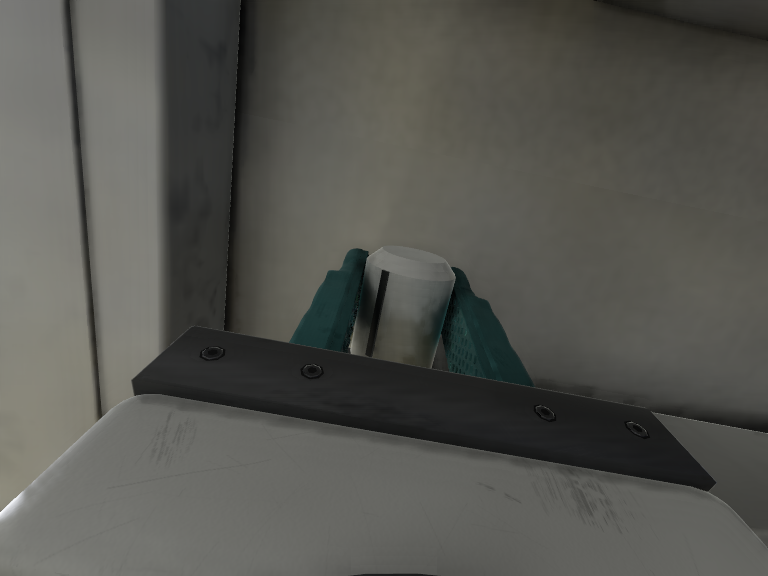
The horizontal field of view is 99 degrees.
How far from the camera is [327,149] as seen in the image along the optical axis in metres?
0.221

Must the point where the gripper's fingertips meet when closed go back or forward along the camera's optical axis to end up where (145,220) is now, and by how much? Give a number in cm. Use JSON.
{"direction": "back", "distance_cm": 2.2}

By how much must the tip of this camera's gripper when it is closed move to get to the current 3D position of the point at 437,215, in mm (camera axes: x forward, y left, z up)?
(47, -28, 46)

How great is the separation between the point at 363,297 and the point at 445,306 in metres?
0.037

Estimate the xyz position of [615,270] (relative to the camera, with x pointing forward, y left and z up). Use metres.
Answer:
(0.242, -0.172, 0.013)

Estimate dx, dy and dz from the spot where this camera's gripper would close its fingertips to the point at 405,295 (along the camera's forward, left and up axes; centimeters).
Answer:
(-5.1, 0.2, -0.9)

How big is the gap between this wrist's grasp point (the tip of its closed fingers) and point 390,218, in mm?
66

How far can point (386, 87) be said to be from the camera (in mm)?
209

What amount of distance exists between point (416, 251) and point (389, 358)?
0.172 ft

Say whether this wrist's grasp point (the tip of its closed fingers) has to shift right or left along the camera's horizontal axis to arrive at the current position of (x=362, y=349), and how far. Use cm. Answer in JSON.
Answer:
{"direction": "left", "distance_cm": 2.1}

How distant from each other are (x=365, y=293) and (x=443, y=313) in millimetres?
36

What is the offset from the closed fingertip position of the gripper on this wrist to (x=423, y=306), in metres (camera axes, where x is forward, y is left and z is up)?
(-0.049, -0.006, -0.014)

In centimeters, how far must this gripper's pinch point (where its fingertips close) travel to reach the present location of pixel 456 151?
10.1

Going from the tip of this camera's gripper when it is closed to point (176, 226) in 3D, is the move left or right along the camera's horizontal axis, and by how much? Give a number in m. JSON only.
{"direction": "left", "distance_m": 0.122}

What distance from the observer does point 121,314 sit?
17.8 centimetres

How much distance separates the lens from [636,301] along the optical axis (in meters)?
0.249

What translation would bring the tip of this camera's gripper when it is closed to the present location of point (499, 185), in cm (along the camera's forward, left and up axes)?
(4.1, -7.0, 6.5)

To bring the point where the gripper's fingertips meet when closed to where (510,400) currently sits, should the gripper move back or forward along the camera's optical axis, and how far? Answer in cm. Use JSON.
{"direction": "back", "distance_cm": 11.4}

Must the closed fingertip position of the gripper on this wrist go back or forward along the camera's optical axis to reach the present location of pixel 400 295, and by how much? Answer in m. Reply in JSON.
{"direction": "back", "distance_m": 0.051}

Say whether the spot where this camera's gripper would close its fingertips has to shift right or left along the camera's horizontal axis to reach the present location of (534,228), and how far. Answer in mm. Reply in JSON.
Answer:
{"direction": "right", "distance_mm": 98}
